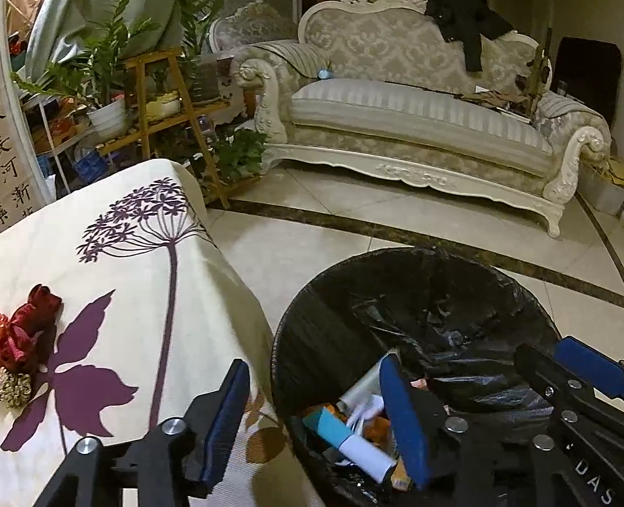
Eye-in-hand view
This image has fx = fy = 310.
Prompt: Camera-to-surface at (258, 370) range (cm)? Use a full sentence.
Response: The surface at (258, 370) has a depth from the camera of 15.2 centimeters.

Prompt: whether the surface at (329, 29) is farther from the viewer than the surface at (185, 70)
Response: yes

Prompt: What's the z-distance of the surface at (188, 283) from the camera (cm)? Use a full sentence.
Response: As far as I can tell, the surface at (188, 283) is 18.1 centimeters from the camera.

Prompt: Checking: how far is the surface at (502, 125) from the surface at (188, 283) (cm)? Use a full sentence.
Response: A straight line from the surface at (502, 125) to the surface at (188, 283) would be 143.8 centimeters long.

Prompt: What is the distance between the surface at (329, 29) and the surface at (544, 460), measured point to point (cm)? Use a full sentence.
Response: The Euclidean distance from the surface at (329, 29) to the surface at (544, 460) measures 217.7 centimeters.

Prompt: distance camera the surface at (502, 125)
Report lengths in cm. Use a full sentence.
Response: The z-distance from the camera to the surface at (502, 125) is 110.7 centimeters.

